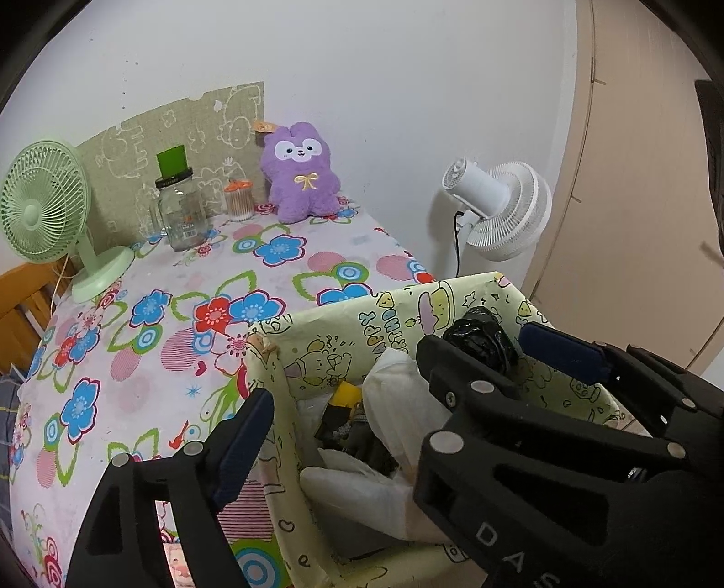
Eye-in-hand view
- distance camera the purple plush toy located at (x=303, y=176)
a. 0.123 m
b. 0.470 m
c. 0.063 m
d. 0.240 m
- b
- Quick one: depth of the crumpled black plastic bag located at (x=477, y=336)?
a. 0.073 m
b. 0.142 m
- b
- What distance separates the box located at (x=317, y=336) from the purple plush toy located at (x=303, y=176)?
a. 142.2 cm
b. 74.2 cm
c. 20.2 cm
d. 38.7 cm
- d
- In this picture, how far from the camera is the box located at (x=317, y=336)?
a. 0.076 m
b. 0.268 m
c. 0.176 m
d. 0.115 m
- c
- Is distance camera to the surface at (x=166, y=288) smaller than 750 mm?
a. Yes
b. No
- a
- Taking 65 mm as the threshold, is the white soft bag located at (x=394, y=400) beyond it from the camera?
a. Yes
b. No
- a
